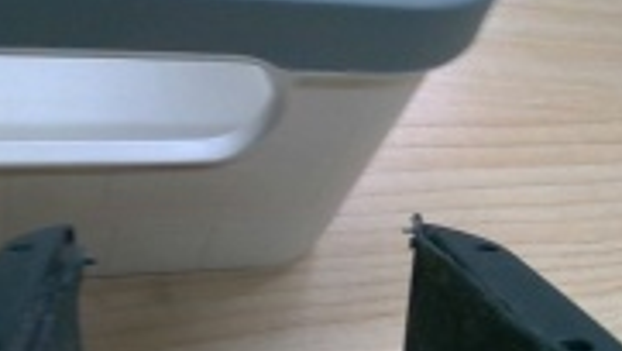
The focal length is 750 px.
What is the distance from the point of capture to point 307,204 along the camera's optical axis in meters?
0.19

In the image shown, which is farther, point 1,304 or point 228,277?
point 228,277

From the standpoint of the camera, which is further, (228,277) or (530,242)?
(530,242)

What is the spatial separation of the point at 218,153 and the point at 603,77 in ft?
0.80

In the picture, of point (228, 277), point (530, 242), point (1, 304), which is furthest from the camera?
point (530, 242)

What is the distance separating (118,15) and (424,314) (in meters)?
0.07

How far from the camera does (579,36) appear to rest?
370mm

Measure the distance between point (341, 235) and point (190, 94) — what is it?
0.07m

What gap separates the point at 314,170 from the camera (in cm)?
17.6

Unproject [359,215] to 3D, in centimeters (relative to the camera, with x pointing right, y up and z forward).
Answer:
(1.4, -1.3, 23.8)

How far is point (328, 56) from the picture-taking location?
14.3 cm

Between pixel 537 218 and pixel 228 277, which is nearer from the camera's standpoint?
pixel 228 277

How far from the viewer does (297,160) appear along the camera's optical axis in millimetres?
170

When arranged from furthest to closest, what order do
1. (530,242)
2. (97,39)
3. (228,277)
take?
(530,242)
(228,277)
(97,39)

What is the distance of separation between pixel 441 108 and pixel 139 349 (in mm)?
161

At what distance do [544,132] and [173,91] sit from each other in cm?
14.3

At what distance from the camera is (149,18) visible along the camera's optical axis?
0.400 feet

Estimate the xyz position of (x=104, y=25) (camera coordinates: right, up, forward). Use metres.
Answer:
(-0.034, 0.024, 0.120)

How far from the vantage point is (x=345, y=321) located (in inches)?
8.08

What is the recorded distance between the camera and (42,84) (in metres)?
0.23

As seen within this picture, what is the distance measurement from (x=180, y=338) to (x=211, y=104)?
95 millimetres

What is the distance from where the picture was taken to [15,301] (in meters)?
0.08

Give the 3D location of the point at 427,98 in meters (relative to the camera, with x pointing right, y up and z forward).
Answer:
(0.042, 0.028, 0.296)
